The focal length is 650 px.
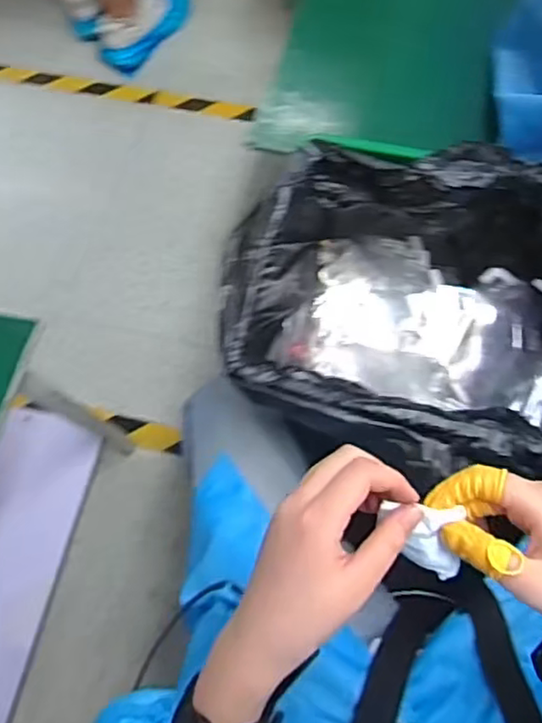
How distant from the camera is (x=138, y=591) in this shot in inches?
47.03

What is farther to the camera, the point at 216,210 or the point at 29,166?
the point at 29,166

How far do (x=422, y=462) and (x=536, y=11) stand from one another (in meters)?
0.55

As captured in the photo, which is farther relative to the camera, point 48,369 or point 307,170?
point 48,369

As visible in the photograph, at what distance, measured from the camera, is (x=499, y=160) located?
2.224 feet

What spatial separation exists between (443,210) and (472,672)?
456 millimetres

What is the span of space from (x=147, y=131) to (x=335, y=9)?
658 mm

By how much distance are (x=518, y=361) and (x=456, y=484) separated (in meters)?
0.58

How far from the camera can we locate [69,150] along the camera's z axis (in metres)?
1.54

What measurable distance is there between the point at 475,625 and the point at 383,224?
18.51 inches

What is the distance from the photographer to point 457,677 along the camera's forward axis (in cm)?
54.0

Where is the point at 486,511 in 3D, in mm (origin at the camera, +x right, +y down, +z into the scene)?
(128, 87, 386)

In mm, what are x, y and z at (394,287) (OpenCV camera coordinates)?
(183, -111, 932)

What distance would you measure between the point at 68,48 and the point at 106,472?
40.91 inches

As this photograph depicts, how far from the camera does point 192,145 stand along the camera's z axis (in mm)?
1443

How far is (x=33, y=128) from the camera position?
5.145ft

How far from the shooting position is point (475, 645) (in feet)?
1.86

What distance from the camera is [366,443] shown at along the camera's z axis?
614 mm

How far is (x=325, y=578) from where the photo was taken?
0.36m

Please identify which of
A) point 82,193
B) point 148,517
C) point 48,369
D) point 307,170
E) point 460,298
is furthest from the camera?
point 82,193

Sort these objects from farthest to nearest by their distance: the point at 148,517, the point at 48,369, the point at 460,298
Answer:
the point at 48,369, the point at 148,517, the point at 460,298

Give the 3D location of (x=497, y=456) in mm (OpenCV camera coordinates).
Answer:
(208, 85, 591)
